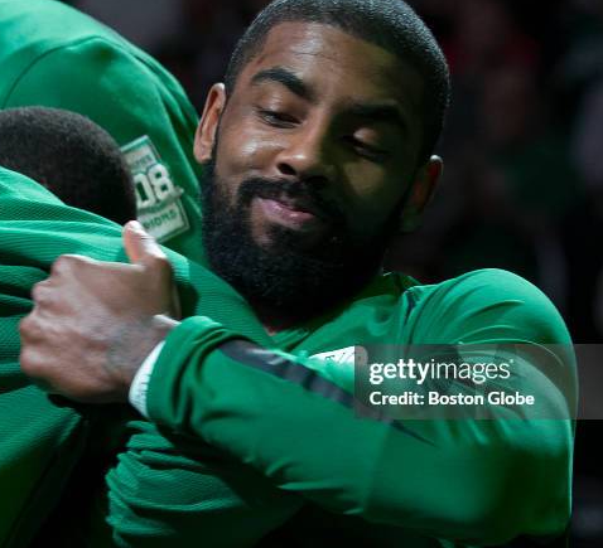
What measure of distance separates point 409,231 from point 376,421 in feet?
3.49

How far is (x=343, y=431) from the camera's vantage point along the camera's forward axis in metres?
2.76

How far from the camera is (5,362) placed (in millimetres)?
2989

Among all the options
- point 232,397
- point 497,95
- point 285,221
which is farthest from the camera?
point 497,95

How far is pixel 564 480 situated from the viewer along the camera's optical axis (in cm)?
298

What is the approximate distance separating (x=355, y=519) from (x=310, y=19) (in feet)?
2.42

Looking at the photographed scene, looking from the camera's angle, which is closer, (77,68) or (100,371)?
(100,371)

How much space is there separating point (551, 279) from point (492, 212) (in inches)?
26.3

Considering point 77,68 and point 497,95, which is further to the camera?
point 497,95

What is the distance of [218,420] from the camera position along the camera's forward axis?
276 cm

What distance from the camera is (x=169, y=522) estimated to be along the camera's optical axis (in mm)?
2908

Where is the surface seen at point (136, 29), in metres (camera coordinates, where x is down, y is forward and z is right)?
(-0.92, 10.64, -0.62)

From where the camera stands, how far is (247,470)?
9.54ft

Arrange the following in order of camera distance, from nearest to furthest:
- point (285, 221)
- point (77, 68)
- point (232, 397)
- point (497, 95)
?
1. point (232, 397)
2. point (285, 221)
3. point (77, 68)
4. point (497, 95)

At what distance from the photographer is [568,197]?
8942 mm

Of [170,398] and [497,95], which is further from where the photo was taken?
[497,95]

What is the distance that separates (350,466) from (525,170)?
6318 millimetres

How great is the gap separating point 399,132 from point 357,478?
0.89 m

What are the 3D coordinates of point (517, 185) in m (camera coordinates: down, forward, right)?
(-0.28, 8.88, 0.68)

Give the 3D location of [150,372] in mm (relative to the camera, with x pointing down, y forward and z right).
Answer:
(99, 2832, -151)

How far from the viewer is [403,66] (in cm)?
351

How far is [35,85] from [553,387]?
1.85 meters

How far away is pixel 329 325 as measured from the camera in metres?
3.55
